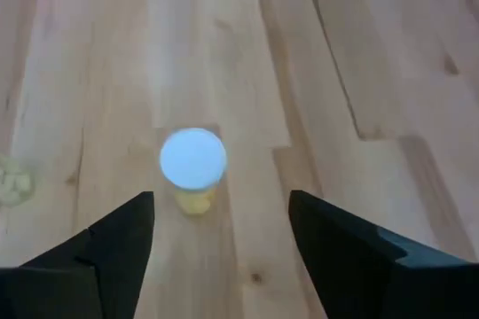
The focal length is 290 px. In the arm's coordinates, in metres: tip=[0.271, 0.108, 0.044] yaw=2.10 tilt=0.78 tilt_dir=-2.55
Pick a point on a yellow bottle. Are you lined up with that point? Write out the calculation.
Yellow bottle: at (192, 166)
Going straight down, the gripper lands at: (226, 232)
Error right in the image ≈ -0.013 m
Error up in the image ≈ 0.015 m
Image right, in the arm's axes = (cos(yaw), sin(yaw)) = (cos(2.10), sin(2.10)) = (-0.505, 0.863)
Image up, in the arm's axes = (-sin(yaw), cos(yaw)) = (-0.863, -0.505)
Move = error right · image right + error up · image up = -0.013 · (-0.505, 0.863) + 0.015 · (-0.863, -0.505) = (-0.006, -0.019) m
Goal = tip + move = (0.271, 0.108) + (-0.006, -0.019) = (0.265, 0.089) m
Length of the move = √((-0.006)² + (-0.019)²) = 0.01992 m
Lined up (within 0.02 m)? 0.01992 < 0.02, so yes
